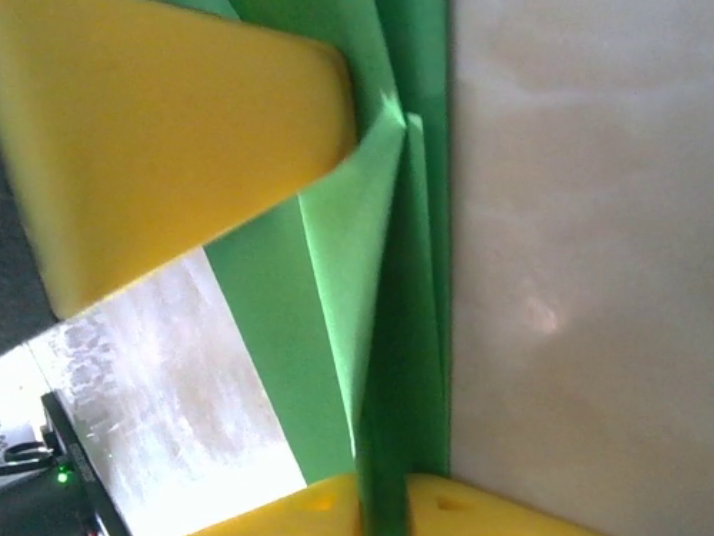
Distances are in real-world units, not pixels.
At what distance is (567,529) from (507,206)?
0.135 feet

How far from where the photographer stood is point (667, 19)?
48mm

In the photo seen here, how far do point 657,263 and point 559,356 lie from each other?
1.7 cm

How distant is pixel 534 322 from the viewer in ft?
0.220

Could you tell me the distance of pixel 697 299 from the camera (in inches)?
2.02

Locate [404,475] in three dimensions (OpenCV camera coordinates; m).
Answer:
(0.008, 0.034, 0.089)

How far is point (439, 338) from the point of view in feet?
0.259

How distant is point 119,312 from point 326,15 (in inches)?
7.32

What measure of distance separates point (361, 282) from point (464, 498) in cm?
3.5

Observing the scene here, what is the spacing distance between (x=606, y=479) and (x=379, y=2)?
64 millimetres

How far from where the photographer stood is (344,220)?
0.086 m

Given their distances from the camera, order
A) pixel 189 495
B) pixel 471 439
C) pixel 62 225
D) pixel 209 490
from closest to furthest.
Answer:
pixel 62 225 → pixel 471 439 → pixel 209 490 → pixel 189 495

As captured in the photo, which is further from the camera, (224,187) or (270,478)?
(270,478)

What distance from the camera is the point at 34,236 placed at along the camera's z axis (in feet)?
0.188

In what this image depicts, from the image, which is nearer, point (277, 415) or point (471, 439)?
point (471, 439)

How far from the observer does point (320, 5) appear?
7.9cm

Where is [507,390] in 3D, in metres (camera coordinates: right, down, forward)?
(0.020, 0.016, 0.073)

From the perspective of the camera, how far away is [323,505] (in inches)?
3.07

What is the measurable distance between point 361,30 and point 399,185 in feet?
0.066

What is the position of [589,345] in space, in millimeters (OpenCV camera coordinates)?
(26, 9, 62)

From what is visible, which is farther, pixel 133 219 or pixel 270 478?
pixel 270 478

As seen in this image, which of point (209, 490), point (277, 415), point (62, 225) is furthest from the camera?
point (209, 490)

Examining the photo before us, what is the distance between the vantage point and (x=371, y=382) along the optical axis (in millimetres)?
92
